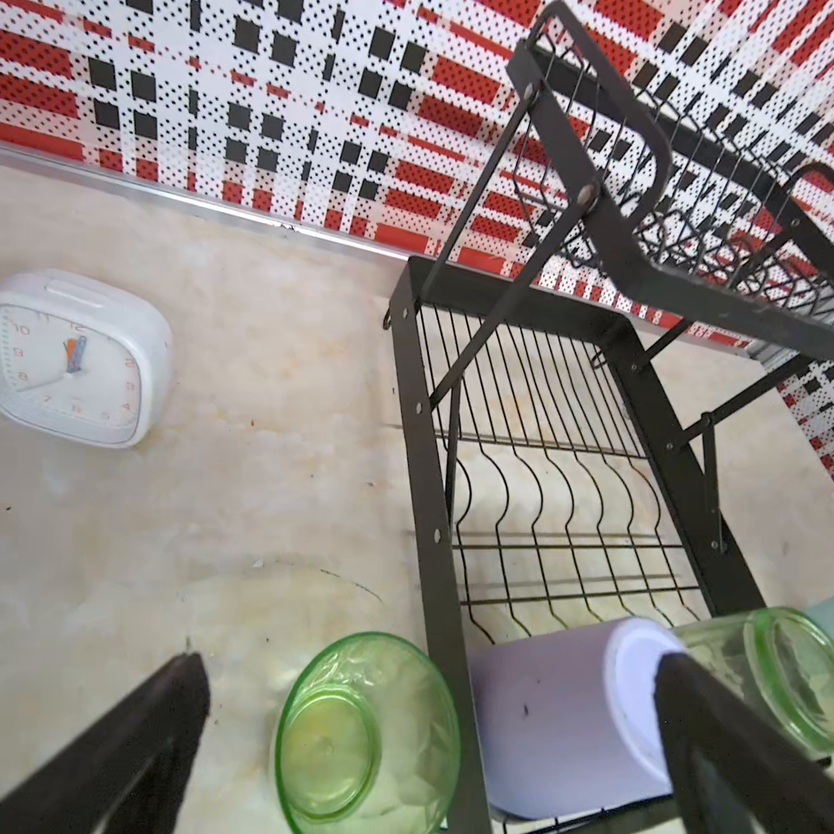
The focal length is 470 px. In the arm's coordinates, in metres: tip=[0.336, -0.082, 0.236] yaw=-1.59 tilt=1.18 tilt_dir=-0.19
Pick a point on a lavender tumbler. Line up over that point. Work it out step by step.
Lavender tumbler: pixel (554, 710)
Going straight down, the gripper lands at: (265, 772)
Offset right in the image: about 0.098 m
Offset up in the image: about 0.014 m
Image right, in the arm's axes = (cos(yaw), sin(yaw)) = (cos(-1.59), sin(-1.59)) = (-0.019, -1.000)
Image up, in the arm's axes = (-sin(yaw), cos(yaw)) = (1.000, -0.019)
Move = offset right * image right + offset up * image up = 0.098 * (-0.019, -1.000) + 0.014 * (1.000, -0.019) = (0.012, -0.098) m
Target = tip + move = (0.336, -0.082) + (0.012, -0.098) = (0.348, -0.180) m
Length of the move = sqrt(0.012^2 + (-0.098)^2) = 0.099 m
Lined up to begin with (within 0.02 m)? 0.099 >= 0.02, so no
